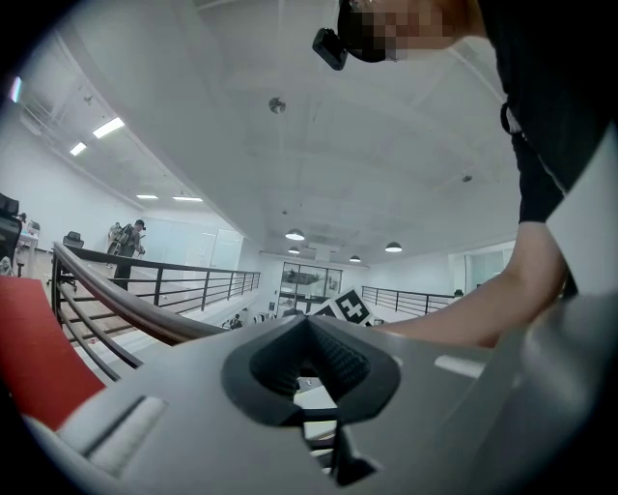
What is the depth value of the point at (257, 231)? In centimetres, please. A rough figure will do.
505 cm
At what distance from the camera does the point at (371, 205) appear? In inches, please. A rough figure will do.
148 in
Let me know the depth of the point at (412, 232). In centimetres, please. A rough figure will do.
440 cm
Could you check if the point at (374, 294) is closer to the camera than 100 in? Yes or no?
no
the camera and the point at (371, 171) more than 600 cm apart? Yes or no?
no
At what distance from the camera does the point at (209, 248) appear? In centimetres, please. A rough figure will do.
425 cm
